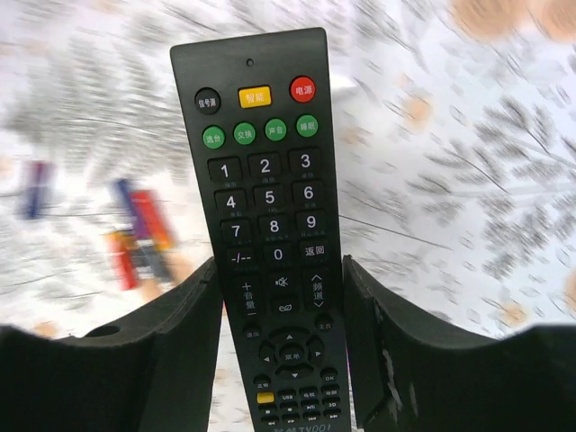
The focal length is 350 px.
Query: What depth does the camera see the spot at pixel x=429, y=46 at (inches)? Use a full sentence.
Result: Relative to the camera, the spot at pixel x=429, y=46 sits at a depth of 7.9 inches.
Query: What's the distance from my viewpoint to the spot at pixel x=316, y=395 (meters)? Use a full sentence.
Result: In this image, the depth of the spot at pixel x=316, y=395 is roughly 0.150 meters.
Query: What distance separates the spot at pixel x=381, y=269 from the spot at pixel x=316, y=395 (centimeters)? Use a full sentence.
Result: The distance separating the spot at pixel x=381, y=269 and the spot at pixel x=316, y=395 is roughly 10.2 centimeters.
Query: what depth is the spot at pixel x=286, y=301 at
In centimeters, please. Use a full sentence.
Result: Along the camera's viewing axis, the spot at pixel x=286, y=301 is 12.9 centimeters out.
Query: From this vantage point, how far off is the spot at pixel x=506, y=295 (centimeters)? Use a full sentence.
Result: The spot at pixel x=506, y=295 lies at roughly 22.0 centimeters from the camera.
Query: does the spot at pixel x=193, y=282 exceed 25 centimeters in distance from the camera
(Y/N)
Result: N.
